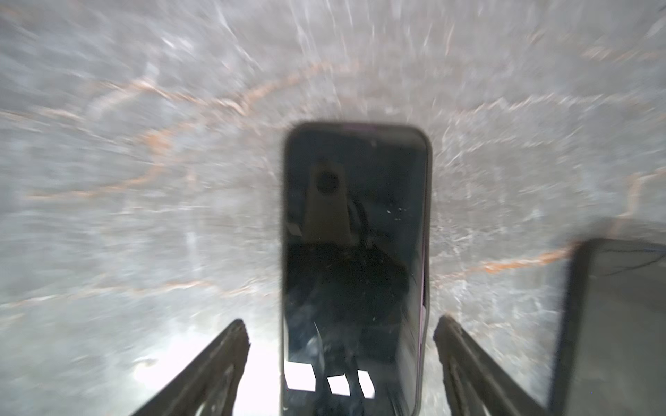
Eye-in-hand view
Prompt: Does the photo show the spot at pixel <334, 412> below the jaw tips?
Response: yes

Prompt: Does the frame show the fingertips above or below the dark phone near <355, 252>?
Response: below

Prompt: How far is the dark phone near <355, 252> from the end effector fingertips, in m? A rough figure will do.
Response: roughly 0.04 m

